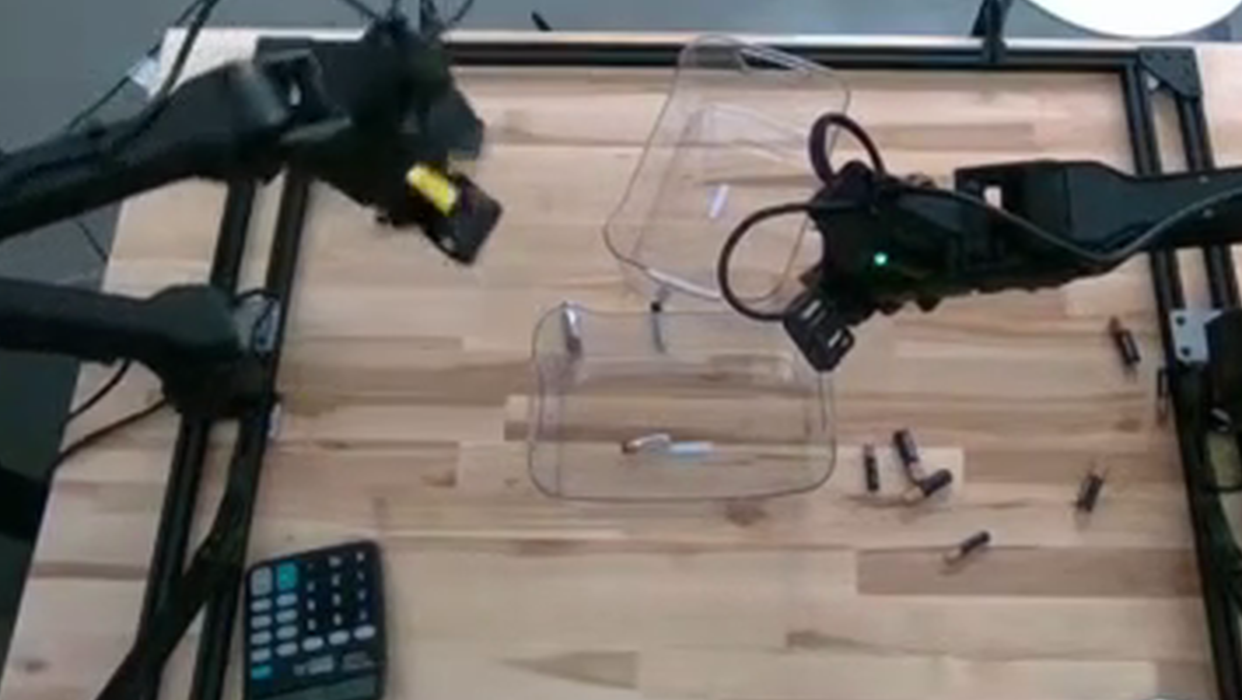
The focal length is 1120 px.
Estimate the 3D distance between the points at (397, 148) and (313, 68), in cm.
8.8
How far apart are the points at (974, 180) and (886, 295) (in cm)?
12.3
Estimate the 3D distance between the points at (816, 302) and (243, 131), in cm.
40.5
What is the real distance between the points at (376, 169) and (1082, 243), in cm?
50.0
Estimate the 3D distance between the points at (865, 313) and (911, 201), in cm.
16.9
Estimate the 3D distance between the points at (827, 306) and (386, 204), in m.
0.34
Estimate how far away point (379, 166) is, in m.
0.83
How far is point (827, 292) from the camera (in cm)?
80.3
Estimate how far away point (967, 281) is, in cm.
74.4
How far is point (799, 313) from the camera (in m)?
0.79
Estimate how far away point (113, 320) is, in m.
0.84
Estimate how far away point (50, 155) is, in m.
0.69
